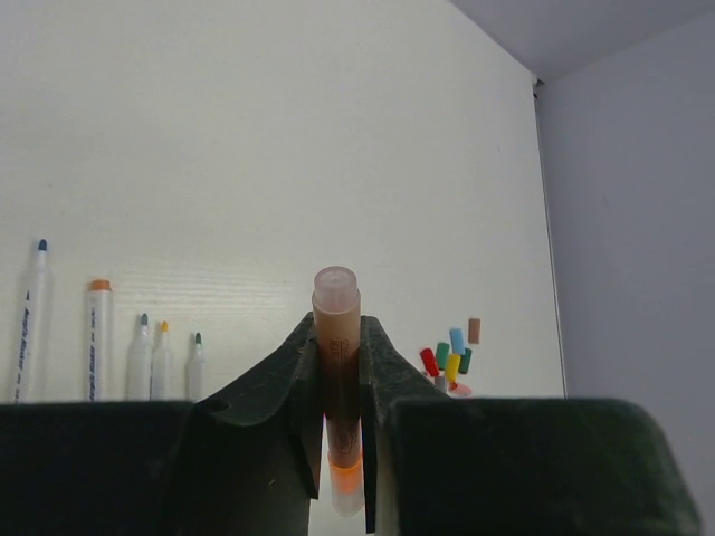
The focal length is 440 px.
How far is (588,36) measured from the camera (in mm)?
698

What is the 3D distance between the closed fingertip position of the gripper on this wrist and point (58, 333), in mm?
199

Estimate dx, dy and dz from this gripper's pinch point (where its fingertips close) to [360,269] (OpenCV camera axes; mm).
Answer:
(5, -21, 277)

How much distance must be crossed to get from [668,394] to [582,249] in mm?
263

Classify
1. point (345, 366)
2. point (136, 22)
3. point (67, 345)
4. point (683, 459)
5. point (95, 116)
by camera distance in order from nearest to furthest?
point (345, 366)
point (67, 345)
point (95, 116)
point (136, 22)
point (683, 459)

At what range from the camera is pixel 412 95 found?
1.727ft

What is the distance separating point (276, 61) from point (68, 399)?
0.311m

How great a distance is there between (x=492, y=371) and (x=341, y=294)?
1.642 feet

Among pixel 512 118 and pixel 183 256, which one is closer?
pixel 183 256

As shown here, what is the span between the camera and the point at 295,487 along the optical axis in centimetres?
7.7

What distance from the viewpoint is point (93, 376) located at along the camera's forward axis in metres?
0.257

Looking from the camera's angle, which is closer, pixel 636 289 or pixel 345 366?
pixel 345 366

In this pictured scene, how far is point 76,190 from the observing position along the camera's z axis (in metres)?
0.268

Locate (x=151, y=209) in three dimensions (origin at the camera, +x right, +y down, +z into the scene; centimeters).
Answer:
(-14.3, -4.4, 29.8)

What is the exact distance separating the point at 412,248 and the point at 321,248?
130 millimetres

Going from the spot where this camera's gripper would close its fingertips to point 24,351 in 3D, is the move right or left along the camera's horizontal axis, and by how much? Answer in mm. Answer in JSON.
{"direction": "left", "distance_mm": 177}

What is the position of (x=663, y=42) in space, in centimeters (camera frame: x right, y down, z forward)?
(48.9, -37.4, 70.0)

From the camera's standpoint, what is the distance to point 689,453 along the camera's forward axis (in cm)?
63.5

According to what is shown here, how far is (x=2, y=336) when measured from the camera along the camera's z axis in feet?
0.768

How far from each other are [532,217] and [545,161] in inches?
7.05

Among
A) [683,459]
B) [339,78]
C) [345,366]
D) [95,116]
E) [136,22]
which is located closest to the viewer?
[345,366]

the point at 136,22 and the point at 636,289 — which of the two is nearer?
the point at 136,22

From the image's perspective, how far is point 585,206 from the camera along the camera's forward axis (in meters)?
0.766

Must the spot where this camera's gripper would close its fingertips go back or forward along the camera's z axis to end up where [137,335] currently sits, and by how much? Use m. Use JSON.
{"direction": "forward", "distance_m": 0.131}

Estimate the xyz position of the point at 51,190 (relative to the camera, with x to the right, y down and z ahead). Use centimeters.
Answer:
(-18.5, -5.0, 25.9)

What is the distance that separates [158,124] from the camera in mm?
309

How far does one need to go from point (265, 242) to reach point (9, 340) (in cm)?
17.7
